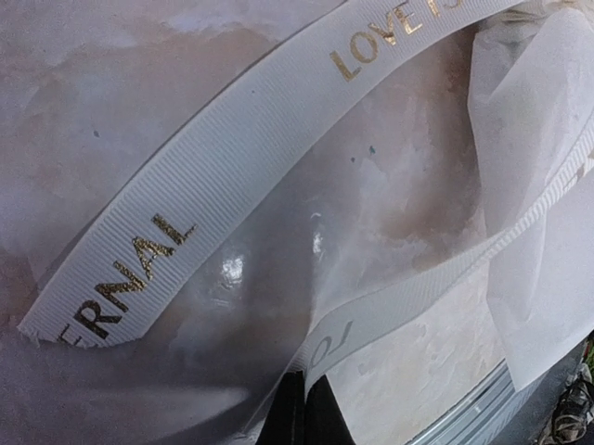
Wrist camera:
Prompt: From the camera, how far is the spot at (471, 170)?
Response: 10.4cm

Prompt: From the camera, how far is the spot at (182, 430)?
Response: 7.2cm

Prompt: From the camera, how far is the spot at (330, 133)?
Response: 7.5cm

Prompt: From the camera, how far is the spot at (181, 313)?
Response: 6.5cm

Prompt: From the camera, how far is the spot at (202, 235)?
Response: 6.3cm

